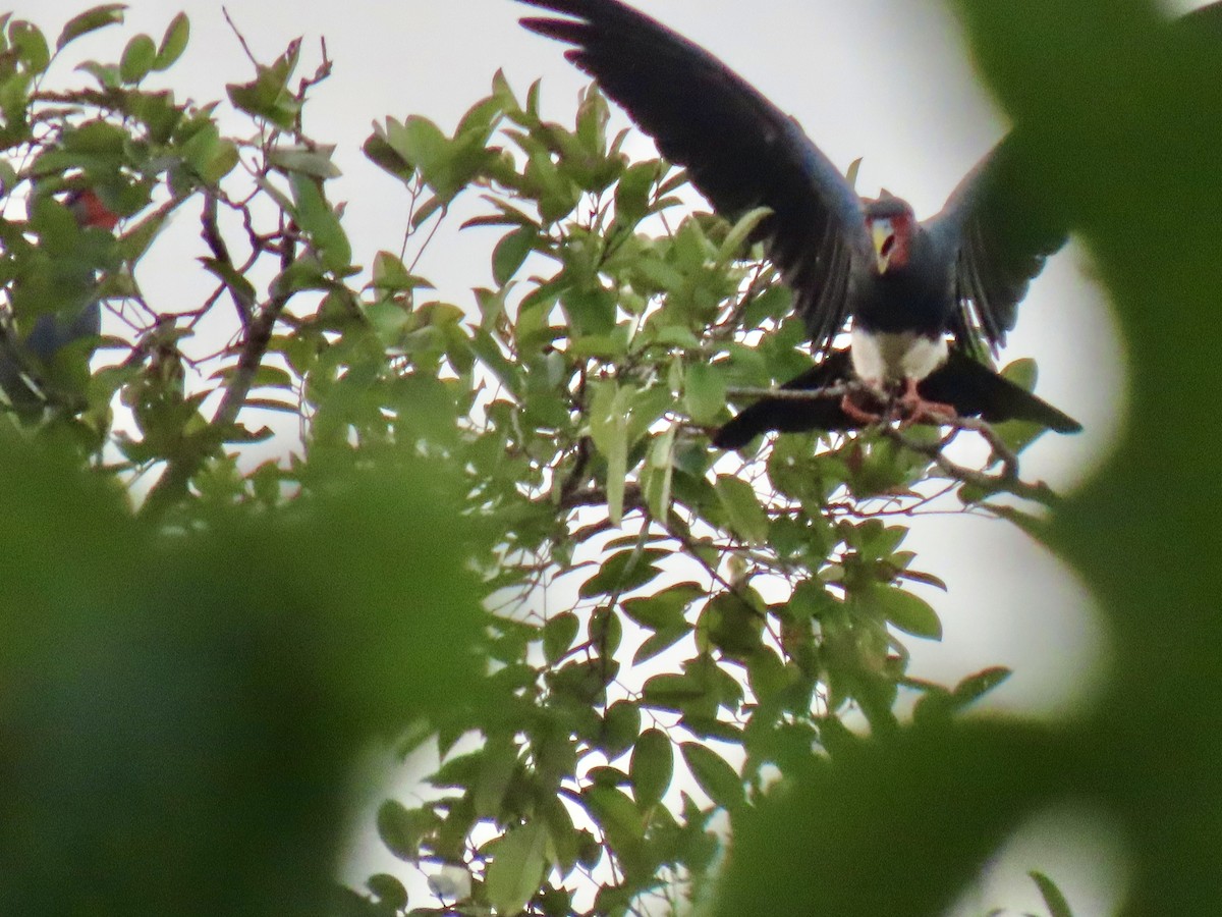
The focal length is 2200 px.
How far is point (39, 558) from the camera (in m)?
0.857
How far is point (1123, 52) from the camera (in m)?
0.864
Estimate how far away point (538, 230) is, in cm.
178.8
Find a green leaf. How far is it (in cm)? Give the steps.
Pixel: (612, 440)
Endpoints: (609, 383), (617, 525)
Apparent span = sqrt((617 - 609)**2 + (525 - 383)**2) = 142 px
True span ~ 10.5 cm
Distance = focal length * true span / apparent span = 2200 * 10.5 / 142 = 162.7 cm
